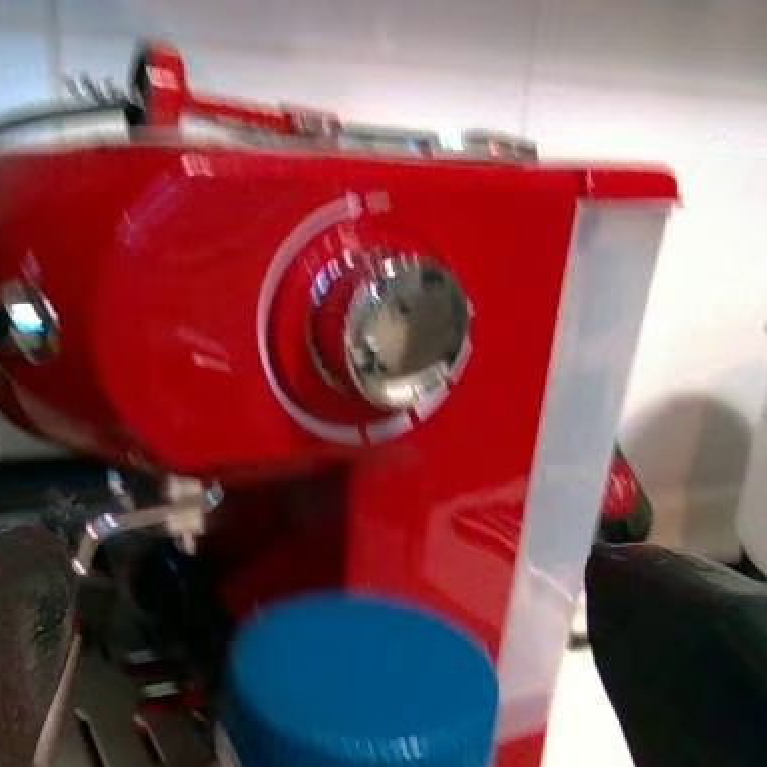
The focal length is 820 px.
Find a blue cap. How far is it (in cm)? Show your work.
Position in the image: (357, 689)
Opposite edges: (223, 698), (493, 734)
Size in the image = sqrt((493 - 223)**2 + (734 - 698)**2) = 272 px
Physical size ~ 2.9 cm
Distance = focal length * physical size / size in the image = 820 * 2.9 / 272 = 8.7 cm
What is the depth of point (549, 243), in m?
0.25
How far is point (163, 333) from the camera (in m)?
0.21
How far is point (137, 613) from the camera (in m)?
0.40
